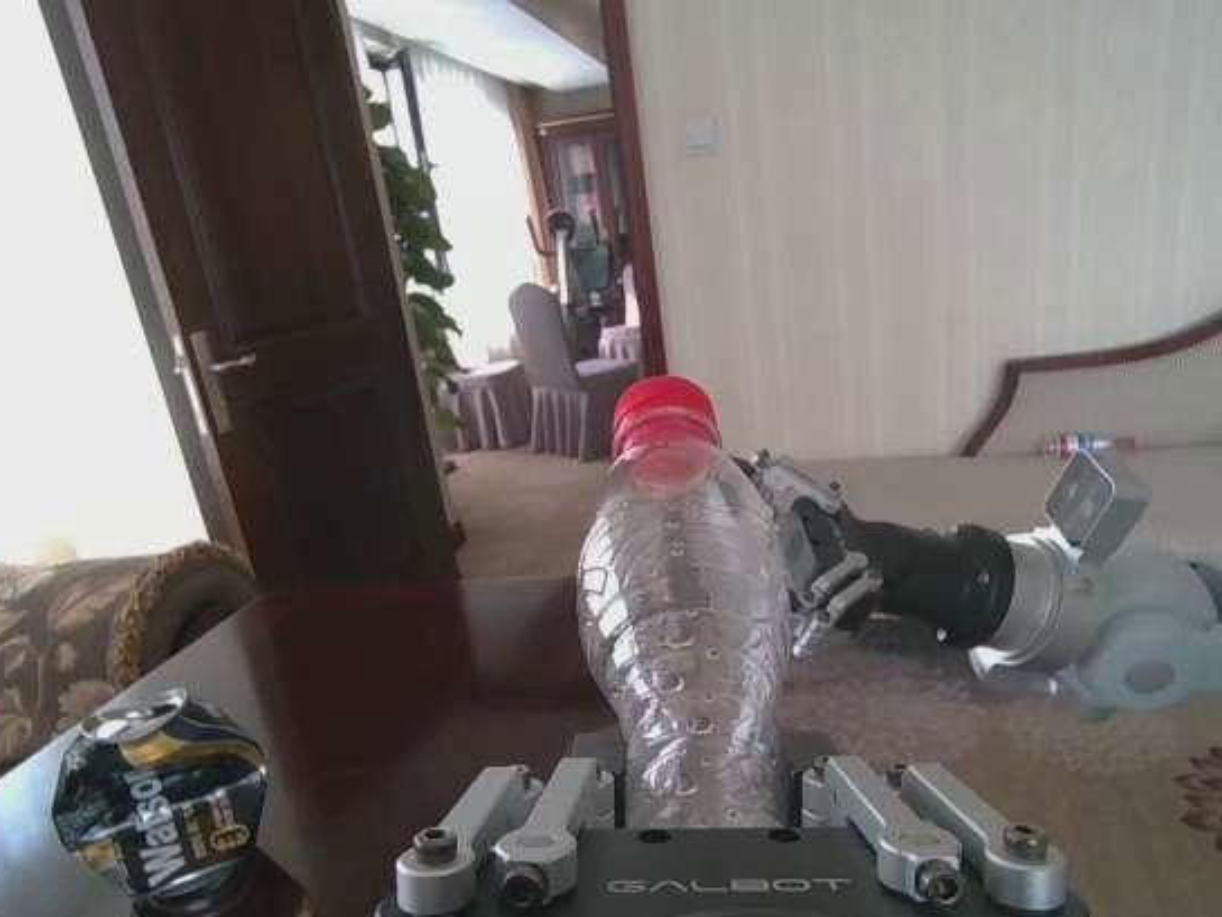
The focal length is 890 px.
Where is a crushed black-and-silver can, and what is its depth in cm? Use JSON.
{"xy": [160, 794], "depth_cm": 46.6}
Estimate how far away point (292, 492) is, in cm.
233.3
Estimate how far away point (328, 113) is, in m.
2.44
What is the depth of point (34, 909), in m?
0.48
